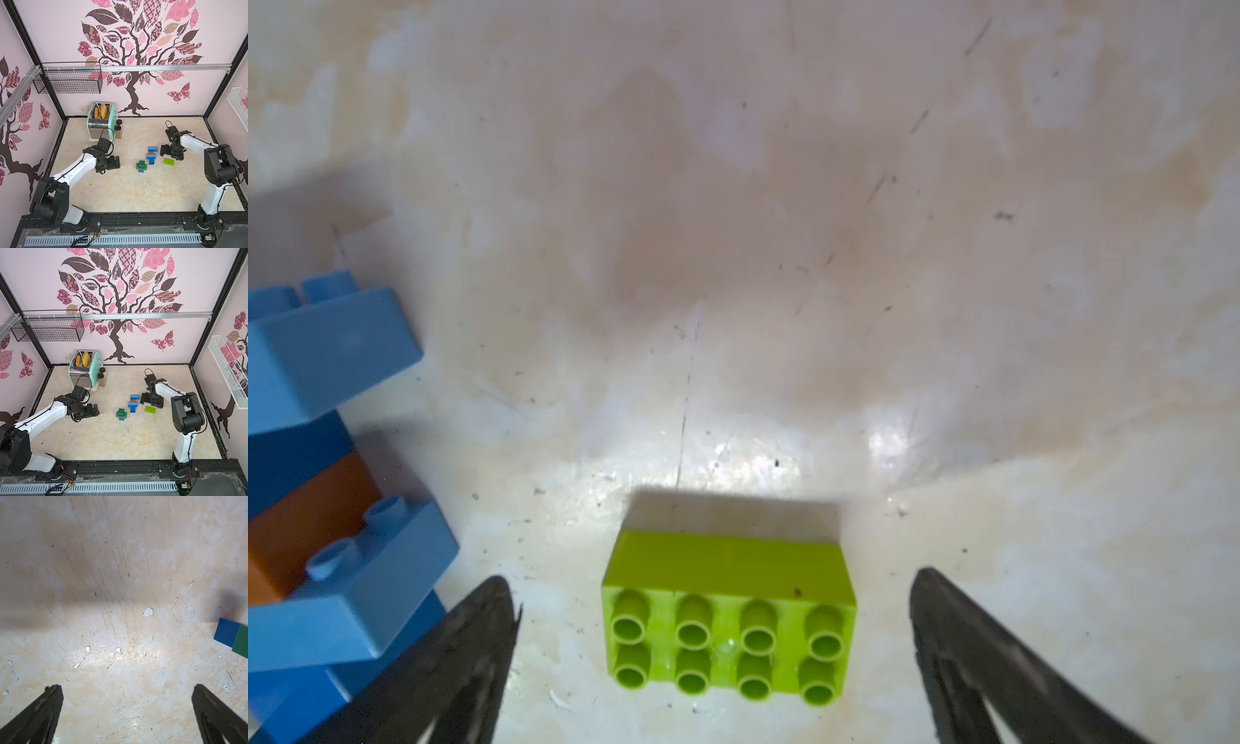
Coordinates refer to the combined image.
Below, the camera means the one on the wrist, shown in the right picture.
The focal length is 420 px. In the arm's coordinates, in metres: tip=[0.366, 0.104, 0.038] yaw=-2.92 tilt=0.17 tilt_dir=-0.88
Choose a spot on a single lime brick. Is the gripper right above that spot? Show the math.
Single lime brick: at (728, 619)
Where the gripper would land: (720, 516)
Error right in the image ≈ 0.004 m
Error up in the image ≈ -0.015 m
Image right, in the arm's axes = (cos(yaw), sin(yaw)) = (cos(-2.92), sin(-2.92)) = (-0.976, -0.220)
Image up, in the arm's axes = (-sin(yaw), cos(yaw)) = (0.220, -0.976)
Move = error right * image right + error up * image up = 0.004 * (-0.976, -0.220) + (-0.015) * (0.220, -0.976) = (-0.007, 0.014) m
New position = tip + move = (0.366, 0.104) + (-0.007, 0.014) = (0.359, 0.118) m
Length of the move = sqrt((-0.007)^2 + 0.014^2) = 0.016 m
Lined up (within 0.02 m)? 0.016 < 0.02, so yes
